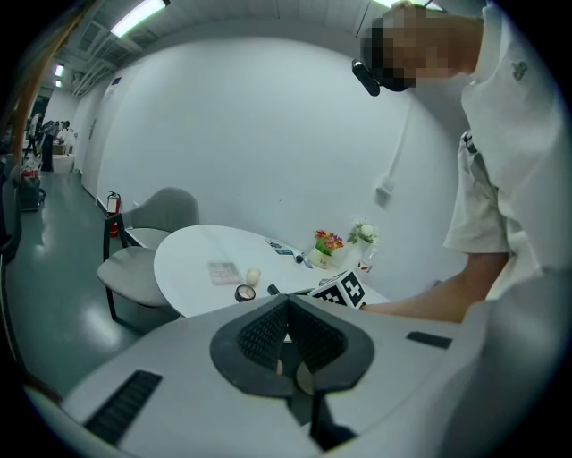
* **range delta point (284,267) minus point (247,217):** -24cm
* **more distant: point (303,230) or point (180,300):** Point (303,230)
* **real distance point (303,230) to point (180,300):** 66cm
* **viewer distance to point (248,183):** 75cm
